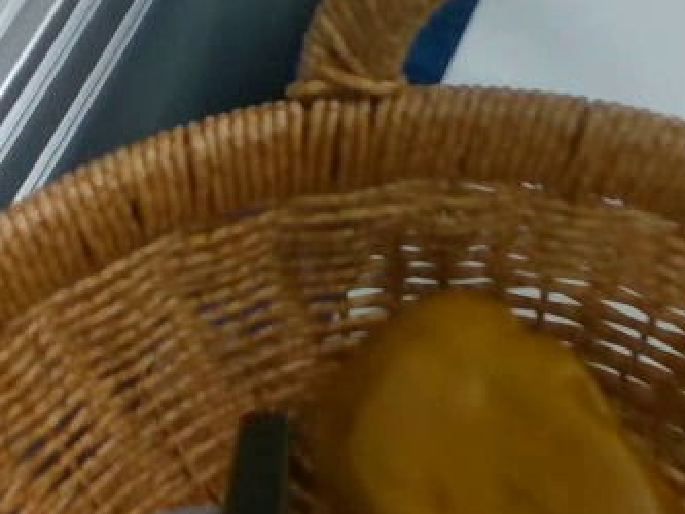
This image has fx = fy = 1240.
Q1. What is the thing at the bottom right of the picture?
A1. It is a blurry, rounded, yellow-orange object that might be a fruit or vegetable.

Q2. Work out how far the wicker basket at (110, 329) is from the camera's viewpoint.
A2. approx. 25.4 centimetres

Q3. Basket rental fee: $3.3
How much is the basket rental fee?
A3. The basket rental fee is $3.3.

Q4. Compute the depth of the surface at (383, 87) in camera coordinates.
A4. approx. 23.3 centimetres

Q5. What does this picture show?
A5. It shows a close-up view into a brown wicker basket holding a blurry yellow-orange object.

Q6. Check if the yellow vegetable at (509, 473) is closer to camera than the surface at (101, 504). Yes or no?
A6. yes

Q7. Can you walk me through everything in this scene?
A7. A brown woven basket with a handle fills most of the view, and a blurry yellow-orange object sits inside it along with a dark piece at the bottom edge. Behind the basket there is a white surface at the top right, a bit of blue beside the handle, and dark and silvery stripes at the top left.

